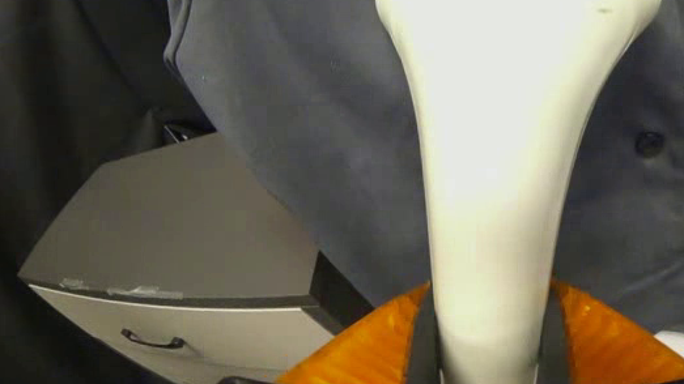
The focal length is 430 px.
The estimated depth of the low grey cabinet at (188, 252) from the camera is 389 mm.
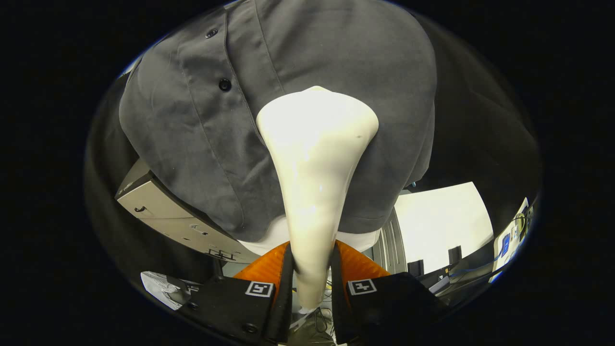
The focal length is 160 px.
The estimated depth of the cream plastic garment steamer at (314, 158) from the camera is 116 mm.
